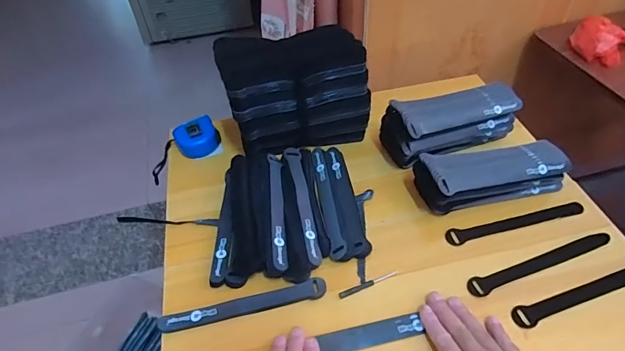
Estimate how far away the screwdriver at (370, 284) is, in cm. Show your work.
Edge pixels: (338, 296), (397, 271)
Actual size parallel to the image plane ≈ 8.0 cm
Size in the image = sqrt((397 - 338)^2 + (296 - 271)^2) = 64 px
Focal length ≈ 410 px
Depth = focal length * actual size / size in the image = 410 * 8.0 / 64 = 51.2 cm
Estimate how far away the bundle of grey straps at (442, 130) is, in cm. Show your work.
Edge pixels: (380, 141), (519, 97)
Actual size parallel to the image plane ≈ 23.0 cm
Size in the image = sqrt((519 - 380)^2 + (141 - 97)^2) = 146 px
Depth = focal length * actual size / size in the image = 410 * 23.0 / 146 = 64.6 cm
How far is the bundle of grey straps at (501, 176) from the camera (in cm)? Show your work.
Edge pixels: (414, 185), (571, 167)
Actual size parallel to the image plane ≈ 22.6 cm
Size in the image = sqrt((571 - 414)^2 + (185 - 167)^2) = 158 px
Depth = focal length * actual size / size in the image = 410 * 22.6 / 158 = 58.6 cm
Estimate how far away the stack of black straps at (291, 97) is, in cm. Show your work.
Edge pixels: (225, 89), (369, 90)
Actual size parallel to the image plane ≈ 22.3 cm
Size in the image = sqrt((369 - 225)^2 + (90 - 89)^2) = 144 px
Depth = focal length * actual size / size in the image = 410 * 22.3 / 144 = 63.5 cm
